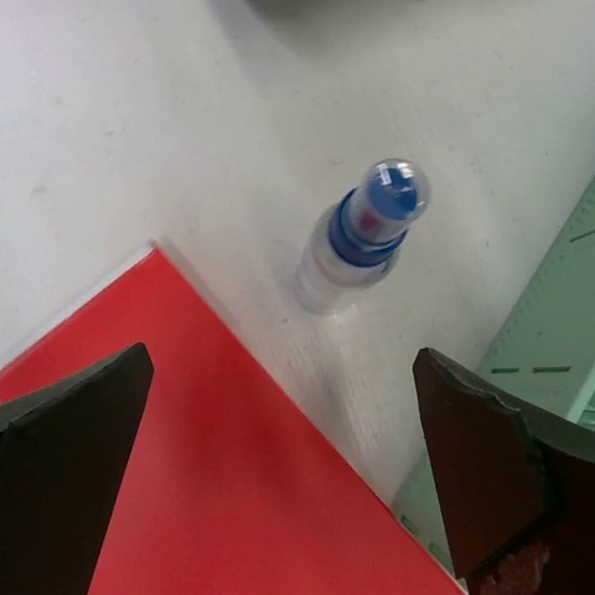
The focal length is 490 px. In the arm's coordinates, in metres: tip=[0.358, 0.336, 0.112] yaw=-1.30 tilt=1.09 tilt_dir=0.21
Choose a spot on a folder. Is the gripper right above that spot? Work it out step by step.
Folder: at (191, 460)
Spot straight below the gripper: (269, 373)
Error right in the picture ≈ -0.034 m
Error up in the picture ≈ -0.038 m
Picture right, in the arm's axes = (cos(yaw), sin(yaw)) = (cos(-1.30), sin(-1.30)) = (0.267, -0.964)
Picture up, in the arm's axes = (-sin(yaw), cos(yaw)) = (0.964, 0.267)
Move = error right · picture right + error up · picture up = -0.034 · (0.267, -0.964) + (-0.038) · (0.964, 0.267) = (-0.046, 0.023) m
Goal = tip + move = (0.358, 0.336) + (-0.046, 0.023) = (0.312, 0.359) m
Distance to move = √((-0.046)² + 0.023²) = 0.051 m
Lined up (within 0.02 m)? 0.051 ≥ 0.02, so no
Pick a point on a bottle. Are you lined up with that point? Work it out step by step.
Bottle: at (363, 237)
Spot straight below the gripper: (269, 373)
Error right in the picture ≈ 0.022 m
Error up in the picture ≈ 0.033 m
Picture right, in the arm's axes = (cos(yaw), sin(yaw)) = (cos(-1.30), sin(-1.30)) = (0.267, -0.964)
Picture up, in the arm's axes = (-sin(yaw), cos(yaw)) = (0.964, 0.267)
Move = error right · picture right + error up · picture up = 0.022 · (0.267, -0.964) + 0.033 · (0.964, 0.267) = (0.038, -0.012) m
Goal = tip + move = (0.358, 0.336) + (0.038, -0.012) = (0.396, 0.324) m
Distance to move = √(0.038² + (-0.012)²) = 0.040 m
Lined up (within 0.02 m)? 0.040 ≥ 0.02, so no
